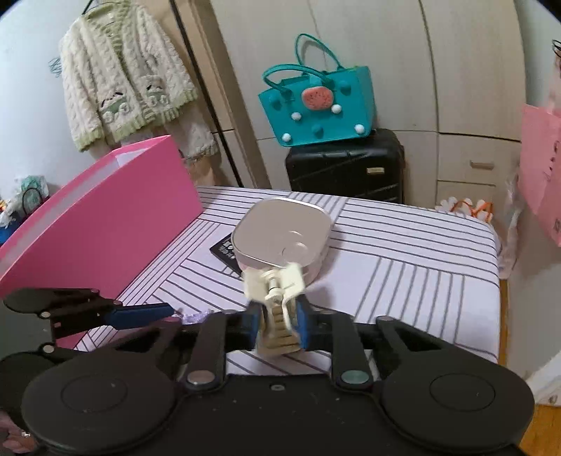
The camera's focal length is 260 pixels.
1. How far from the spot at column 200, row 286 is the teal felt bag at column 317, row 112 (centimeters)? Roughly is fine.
About 63 centimeters.
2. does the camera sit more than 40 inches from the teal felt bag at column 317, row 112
nope
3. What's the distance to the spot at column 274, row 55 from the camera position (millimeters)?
It's 734 millimeters away.
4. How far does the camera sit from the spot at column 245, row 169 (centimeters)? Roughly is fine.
Approximately 127 centimeters.
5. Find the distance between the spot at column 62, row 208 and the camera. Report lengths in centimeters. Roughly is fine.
31 centimeters.
